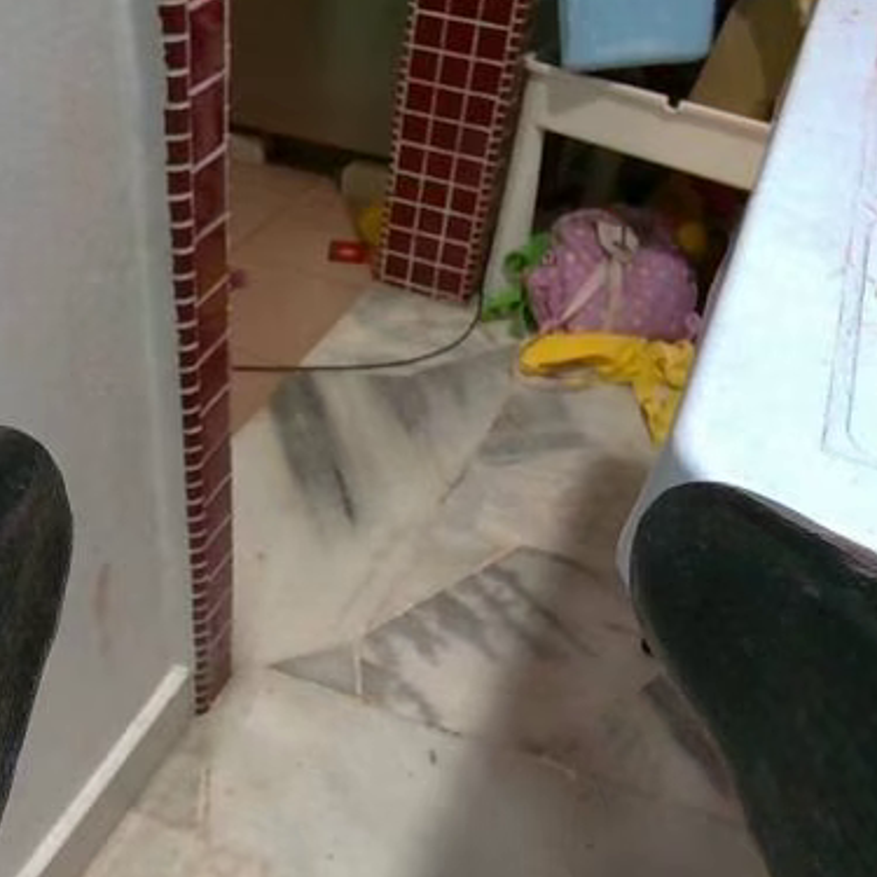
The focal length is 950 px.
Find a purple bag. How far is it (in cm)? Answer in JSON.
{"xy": [613, 277], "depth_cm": 144.4}
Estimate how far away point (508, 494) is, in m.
1.262
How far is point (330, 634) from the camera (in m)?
1.077
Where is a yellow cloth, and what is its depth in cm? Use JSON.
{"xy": [651, 366], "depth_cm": 144.5}
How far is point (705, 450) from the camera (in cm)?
21.9
